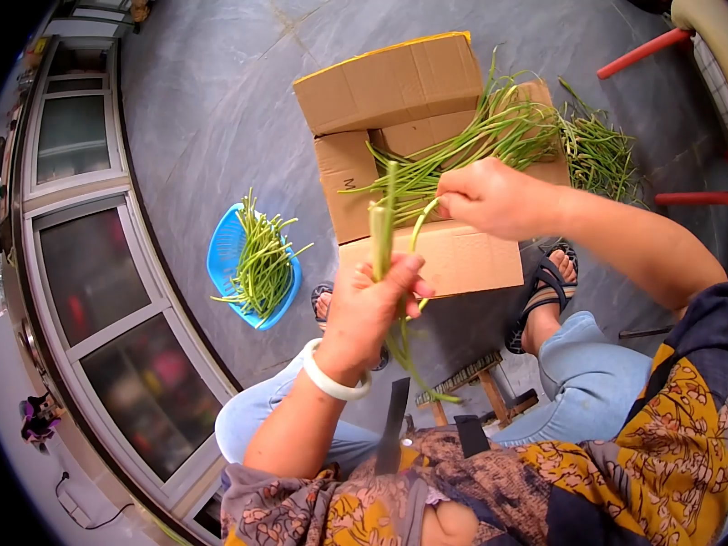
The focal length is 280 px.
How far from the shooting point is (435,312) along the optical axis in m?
0.63

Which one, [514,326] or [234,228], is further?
[234,228]

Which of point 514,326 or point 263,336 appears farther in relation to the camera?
point 263,336

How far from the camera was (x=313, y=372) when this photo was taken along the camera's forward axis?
0.24 meters

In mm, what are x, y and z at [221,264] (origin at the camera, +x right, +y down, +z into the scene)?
(-411, -22, 728)

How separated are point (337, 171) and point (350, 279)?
336mm

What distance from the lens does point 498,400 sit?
1.763 feet

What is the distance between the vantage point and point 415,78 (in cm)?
38.2

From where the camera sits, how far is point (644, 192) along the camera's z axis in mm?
357

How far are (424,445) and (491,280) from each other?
0.28m

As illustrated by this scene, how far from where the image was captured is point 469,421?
10.53 inches

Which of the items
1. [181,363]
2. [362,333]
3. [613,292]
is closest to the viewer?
[362,333]

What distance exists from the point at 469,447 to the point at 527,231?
0.23m

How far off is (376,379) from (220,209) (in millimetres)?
691

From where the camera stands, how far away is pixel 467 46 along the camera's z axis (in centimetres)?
31.8

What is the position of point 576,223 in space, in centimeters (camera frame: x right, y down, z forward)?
(17.4, -4.0, 17.9)

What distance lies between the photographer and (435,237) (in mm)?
478

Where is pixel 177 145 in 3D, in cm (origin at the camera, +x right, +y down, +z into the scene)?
(-69.5, -45.4, 77.5)

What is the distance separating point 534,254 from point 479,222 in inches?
15.41

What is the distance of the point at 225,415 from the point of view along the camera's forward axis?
0.30 metres

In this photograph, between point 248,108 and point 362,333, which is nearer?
point 362,333

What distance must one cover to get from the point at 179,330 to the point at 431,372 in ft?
2.96

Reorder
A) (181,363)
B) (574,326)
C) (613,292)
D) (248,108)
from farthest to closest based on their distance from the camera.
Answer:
(181,363) > (248,108) > (613,292) > (574,326)
